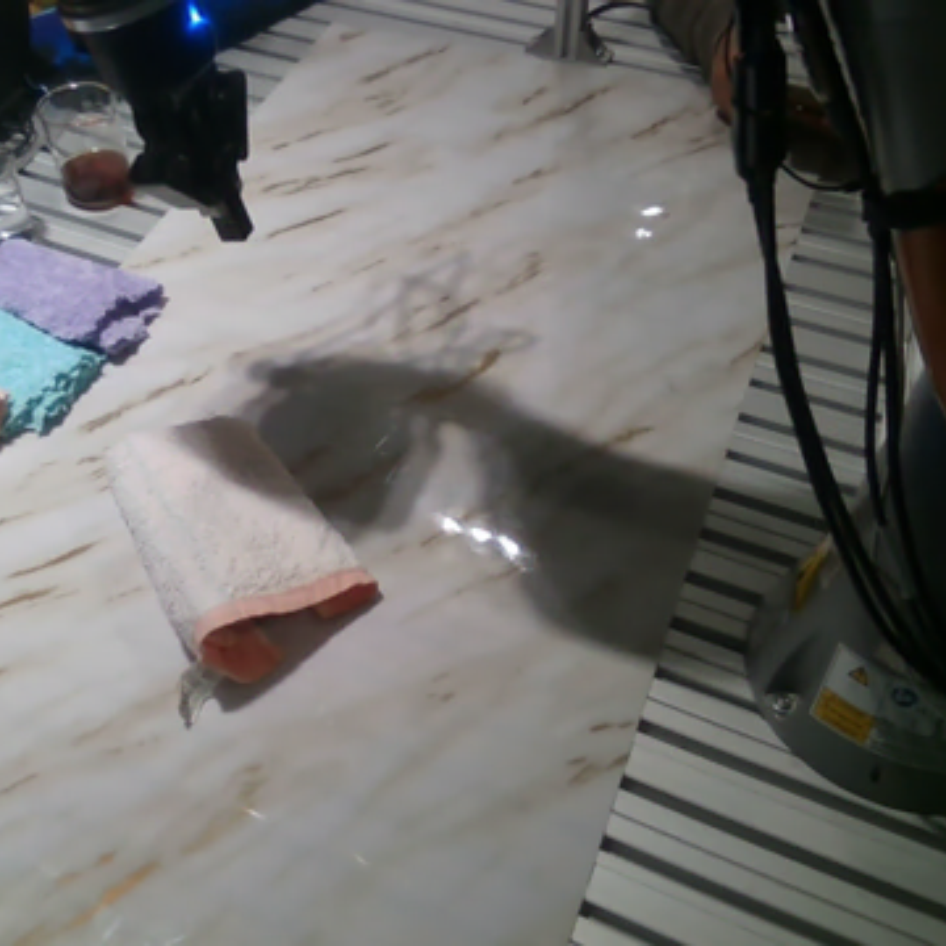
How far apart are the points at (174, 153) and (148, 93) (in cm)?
4.8
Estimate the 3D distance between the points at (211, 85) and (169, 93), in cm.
3.7
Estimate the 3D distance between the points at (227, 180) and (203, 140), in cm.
4.9
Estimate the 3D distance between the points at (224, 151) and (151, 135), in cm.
6.5
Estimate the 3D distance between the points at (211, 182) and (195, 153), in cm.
2.3
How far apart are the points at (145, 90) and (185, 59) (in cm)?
3.1
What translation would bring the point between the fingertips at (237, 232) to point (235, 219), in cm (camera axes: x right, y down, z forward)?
0.1, -0.4, -2.3
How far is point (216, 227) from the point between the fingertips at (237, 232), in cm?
2.4
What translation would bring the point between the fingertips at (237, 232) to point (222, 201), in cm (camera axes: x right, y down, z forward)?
-0.7, -1.5, -3.2
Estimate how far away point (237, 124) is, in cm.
81.9
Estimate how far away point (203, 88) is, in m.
0.777
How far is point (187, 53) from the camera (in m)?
0.727
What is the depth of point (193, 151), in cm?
77.7
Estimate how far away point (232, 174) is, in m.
0.816
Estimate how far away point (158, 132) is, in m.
0.748
